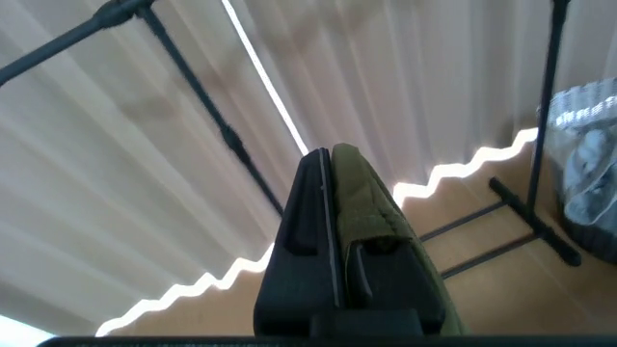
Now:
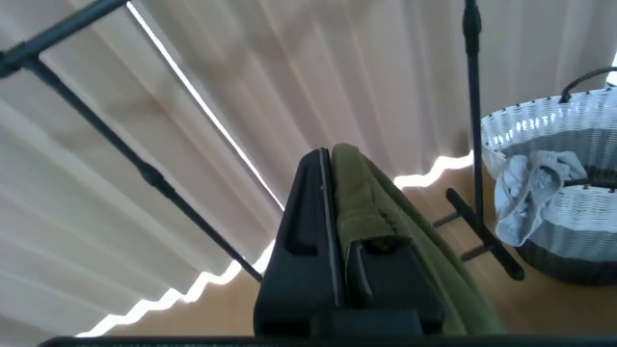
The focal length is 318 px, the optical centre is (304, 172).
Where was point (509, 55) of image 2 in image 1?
[564, 41]
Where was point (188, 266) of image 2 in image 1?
[225, 252]
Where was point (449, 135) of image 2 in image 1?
[495, 125]
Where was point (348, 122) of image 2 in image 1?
[401, 105]
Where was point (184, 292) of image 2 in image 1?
[219, 277]
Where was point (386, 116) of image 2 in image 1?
[437, 100]
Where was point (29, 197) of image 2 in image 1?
[84, 169]
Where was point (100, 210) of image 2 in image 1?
[149, 187]
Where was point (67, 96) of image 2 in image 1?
[170, 47]
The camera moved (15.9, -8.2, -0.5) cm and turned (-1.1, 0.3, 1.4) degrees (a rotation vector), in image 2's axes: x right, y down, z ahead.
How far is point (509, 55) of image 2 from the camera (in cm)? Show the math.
In image 1: (564, 41)
Lens distortion: small
With the camera's turn undone = (564, 41) rotated by (1.1, -0.3, -1.4) degrees = (560, 28)
Disparity in x = 560 - 509 = 51 px
Pixels from centre = 560 - 304 = 256 px
Depth = (focal length · move right - pixels from centre · move ahead) / disparity = (318 · 15.9 - 256 · (-0.5)) / 51 = (5056.2 - (-128)) / 51 = 5184.2 / 51 = 101.7 cm
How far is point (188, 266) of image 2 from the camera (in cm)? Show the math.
In image 1: (225, 252)
Lens distortion: small
With the camera's turn undone = (225, 252) rotated by (1.1, -0.3, -1.4) degrees = (226, 248)
Disparity in x = 226 - 188 = 38 px
Pixels from centre = 226 - 304 = -78 px
Depth = (focal length · move right - pixels from centre · move ahead) / disparity = (318 · 15.9 - (-78) · (-0.5)) / 38 = (5056.2 - 39) / 38 = 5017.2 / 38 = 132.0 cm
